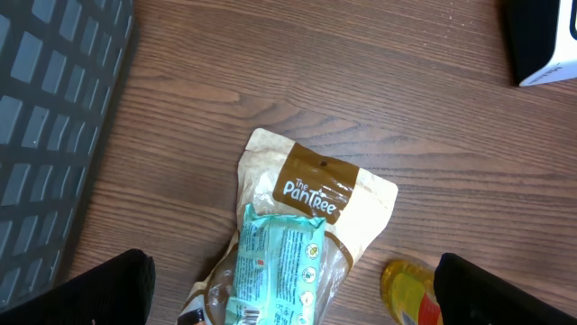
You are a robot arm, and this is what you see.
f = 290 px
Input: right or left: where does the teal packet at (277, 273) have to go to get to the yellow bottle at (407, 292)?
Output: right
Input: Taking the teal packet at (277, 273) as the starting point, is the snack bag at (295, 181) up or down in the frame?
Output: up
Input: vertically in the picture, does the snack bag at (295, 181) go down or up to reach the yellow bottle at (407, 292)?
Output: down
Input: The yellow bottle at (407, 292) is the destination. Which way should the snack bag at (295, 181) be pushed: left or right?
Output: right
